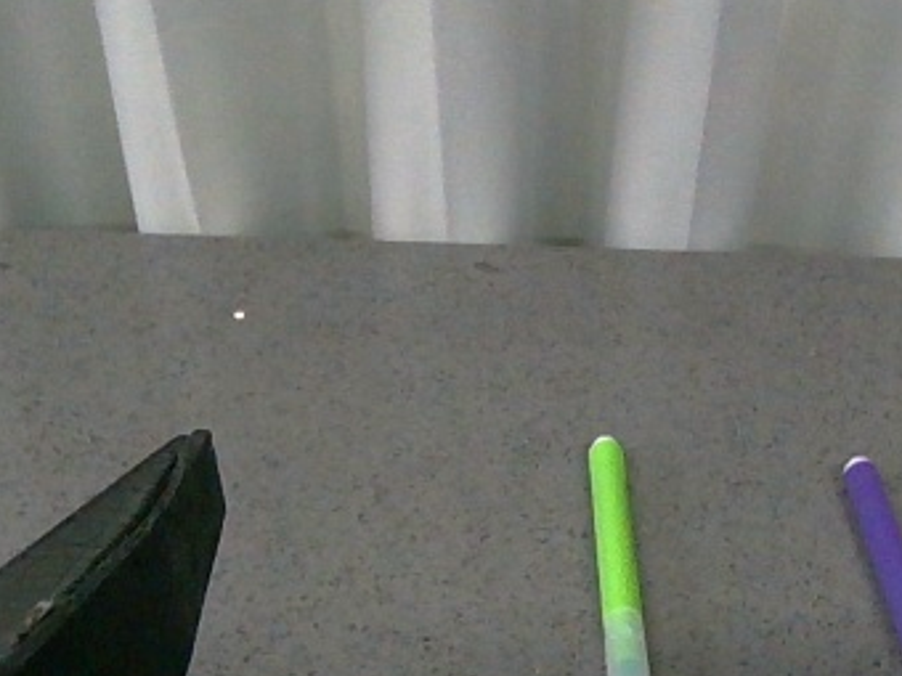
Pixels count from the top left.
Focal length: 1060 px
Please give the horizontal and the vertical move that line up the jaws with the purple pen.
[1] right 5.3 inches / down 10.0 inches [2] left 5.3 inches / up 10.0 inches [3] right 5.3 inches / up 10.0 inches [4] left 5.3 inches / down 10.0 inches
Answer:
1
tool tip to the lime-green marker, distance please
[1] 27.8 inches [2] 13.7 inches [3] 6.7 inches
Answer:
2
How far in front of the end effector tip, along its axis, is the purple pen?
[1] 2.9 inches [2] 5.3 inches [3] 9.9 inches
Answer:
3
